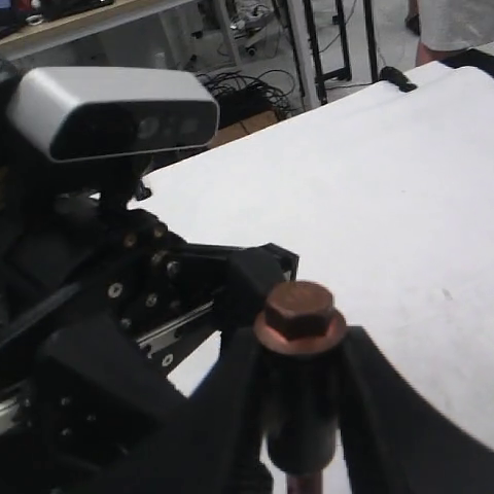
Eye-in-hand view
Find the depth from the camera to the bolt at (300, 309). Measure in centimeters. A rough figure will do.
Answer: 11 centimeters
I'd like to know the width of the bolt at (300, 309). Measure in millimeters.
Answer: 15 millimeters
